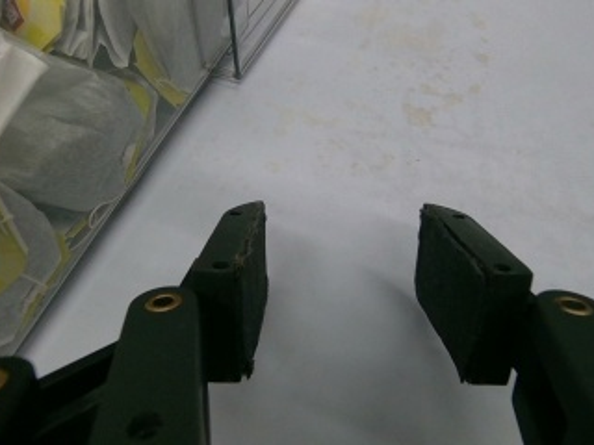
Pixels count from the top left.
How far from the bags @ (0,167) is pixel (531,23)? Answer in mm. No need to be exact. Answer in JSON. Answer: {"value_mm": 219}
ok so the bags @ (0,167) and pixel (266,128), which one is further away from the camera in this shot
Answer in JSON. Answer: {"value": "pixel (266,128)"}
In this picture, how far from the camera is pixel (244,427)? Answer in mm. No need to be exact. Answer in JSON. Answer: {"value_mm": 97}
